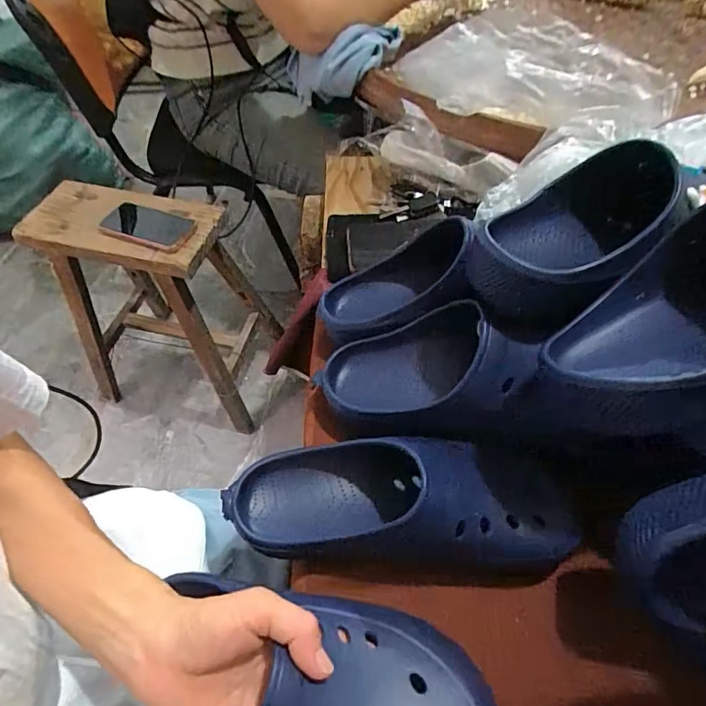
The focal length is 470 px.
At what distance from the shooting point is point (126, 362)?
1315 millimetres

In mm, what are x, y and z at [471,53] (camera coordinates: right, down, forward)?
(140, -352, 547)

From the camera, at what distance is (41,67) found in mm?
1430

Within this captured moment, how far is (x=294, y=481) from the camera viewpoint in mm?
389

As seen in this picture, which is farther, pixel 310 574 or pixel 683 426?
pixel 310 574

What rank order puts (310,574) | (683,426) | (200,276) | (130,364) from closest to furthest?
(683,426) < (310,574) < (130,364) < (200,276)

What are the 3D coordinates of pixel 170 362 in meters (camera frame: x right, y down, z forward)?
(-0.511, 0.026, 1.303)

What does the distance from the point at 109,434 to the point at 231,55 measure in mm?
913

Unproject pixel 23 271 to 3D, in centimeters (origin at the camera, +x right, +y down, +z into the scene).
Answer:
(-114.2, -28.4, 159.5)

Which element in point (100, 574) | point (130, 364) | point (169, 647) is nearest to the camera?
point (169, 647)

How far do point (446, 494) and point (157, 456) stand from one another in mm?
981

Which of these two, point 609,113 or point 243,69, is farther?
point 243,69

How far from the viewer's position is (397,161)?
621 millimetres

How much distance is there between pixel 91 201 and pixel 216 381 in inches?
17.18

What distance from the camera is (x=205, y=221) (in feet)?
2.79

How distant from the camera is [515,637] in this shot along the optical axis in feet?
1.17

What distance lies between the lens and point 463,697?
281 millimetres

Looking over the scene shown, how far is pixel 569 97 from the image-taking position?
49.7cm

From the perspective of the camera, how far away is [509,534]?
13.21 inches

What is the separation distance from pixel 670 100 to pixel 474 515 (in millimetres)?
481

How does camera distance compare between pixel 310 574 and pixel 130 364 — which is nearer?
pixel 310 574

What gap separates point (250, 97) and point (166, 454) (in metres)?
0.83

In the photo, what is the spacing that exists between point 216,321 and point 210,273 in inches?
11.68
